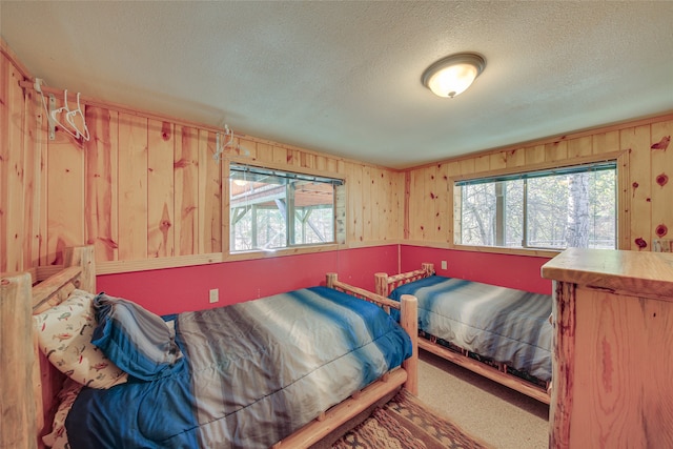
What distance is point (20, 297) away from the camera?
2.24 feet

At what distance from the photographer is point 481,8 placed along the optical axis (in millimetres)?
983

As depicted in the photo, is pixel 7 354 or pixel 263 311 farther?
pixel 263 311

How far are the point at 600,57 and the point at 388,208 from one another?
2601 mm

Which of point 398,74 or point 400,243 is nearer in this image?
point 398,74

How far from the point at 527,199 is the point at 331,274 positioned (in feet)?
7.65

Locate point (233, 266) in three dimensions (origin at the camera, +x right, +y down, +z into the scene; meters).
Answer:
(-0.97, 0.40, 2.32)

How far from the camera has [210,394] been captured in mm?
1150

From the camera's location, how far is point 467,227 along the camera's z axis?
3203 mm

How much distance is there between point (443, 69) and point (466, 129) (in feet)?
3.70

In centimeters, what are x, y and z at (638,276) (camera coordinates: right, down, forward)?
(56, 10, 45)

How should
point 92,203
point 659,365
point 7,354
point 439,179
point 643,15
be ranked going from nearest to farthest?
point 659,365, point 7,354, point 643,15, point 92,203, point 439,179

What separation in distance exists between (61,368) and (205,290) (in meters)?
1.15

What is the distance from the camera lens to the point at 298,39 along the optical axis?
114cm

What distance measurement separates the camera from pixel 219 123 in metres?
2.10

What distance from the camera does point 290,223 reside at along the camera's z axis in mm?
2795

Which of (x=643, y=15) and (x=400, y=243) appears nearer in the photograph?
(x=643, y=15)

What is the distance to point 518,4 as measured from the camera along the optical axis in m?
0.97

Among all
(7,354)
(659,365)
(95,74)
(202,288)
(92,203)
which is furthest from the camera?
(202,288)

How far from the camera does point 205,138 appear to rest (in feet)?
7.13

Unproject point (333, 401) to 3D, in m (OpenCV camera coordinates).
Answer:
(-0.02, 1.02, 1.41)

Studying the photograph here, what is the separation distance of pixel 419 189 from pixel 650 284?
10.8ft

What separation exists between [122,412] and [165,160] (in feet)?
5.61
